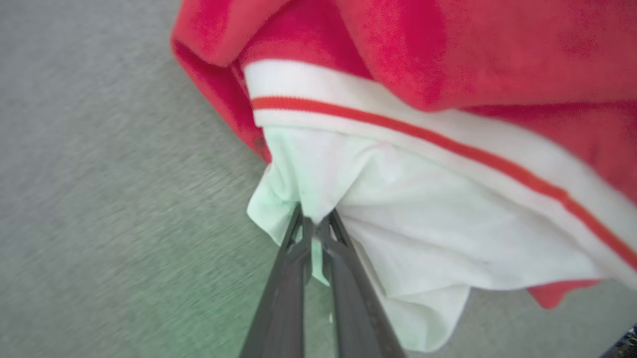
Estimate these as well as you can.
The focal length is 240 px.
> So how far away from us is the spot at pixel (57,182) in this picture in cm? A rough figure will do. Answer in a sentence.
The spot at pixel (57,182) lies at roughly 9cm from the camera.
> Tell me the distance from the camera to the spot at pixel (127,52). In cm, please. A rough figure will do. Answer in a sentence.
The spot at pixel (127,52) lies at roughly 10cm from the camera.
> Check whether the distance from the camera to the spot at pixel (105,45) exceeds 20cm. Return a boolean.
false
